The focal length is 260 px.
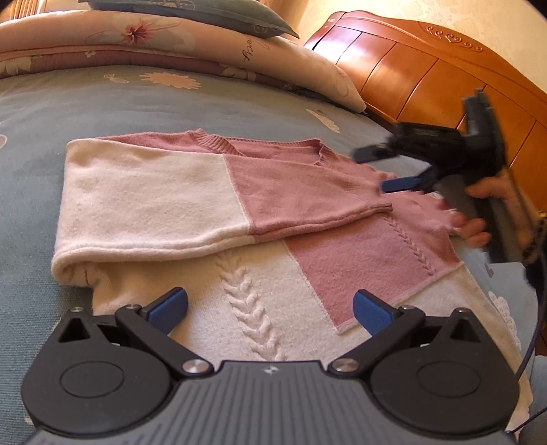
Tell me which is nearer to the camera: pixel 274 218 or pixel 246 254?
pixel 246 254

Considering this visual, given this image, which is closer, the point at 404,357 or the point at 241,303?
the point at 404,357

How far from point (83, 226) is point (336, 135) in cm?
52.1

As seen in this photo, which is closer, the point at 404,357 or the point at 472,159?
the point at 404,357

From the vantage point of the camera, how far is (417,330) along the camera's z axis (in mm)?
76

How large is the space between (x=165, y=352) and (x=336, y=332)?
12.3cm

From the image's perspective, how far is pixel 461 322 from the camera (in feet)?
0.230

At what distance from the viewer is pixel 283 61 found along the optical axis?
681 mm

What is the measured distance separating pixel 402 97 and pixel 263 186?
1005mm

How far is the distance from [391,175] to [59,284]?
48.4 centimetres

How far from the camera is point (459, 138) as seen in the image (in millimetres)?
180

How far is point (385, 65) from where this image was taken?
932 mm

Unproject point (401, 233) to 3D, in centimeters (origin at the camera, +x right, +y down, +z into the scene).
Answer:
(16.3, 0.3, 29.0)

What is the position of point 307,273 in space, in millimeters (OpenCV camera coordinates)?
(28, 32, 190)

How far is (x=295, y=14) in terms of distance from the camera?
1555 mm

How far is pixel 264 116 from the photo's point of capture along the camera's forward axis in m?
0.453

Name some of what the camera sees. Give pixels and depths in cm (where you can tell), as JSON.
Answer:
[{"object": "folded floral quilt", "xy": [113, 37]}, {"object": "wooden headboard", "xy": [424, 71], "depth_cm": 79.0}, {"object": "neckline", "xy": [273, 144], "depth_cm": 35.7}]

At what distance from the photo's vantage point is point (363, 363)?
0.059 metres
